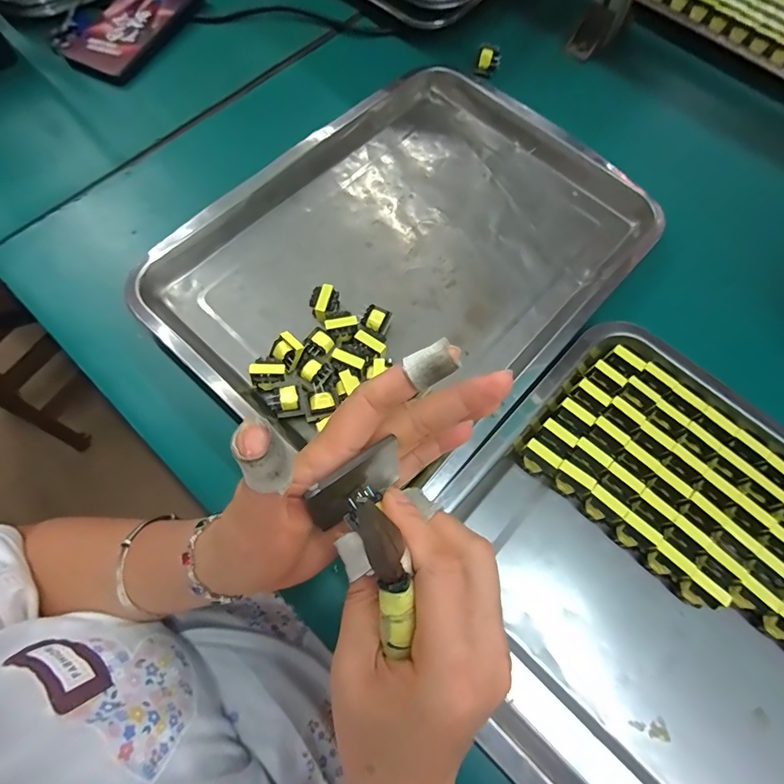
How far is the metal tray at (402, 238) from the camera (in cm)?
36.5
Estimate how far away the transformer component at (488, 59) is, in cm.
43.8
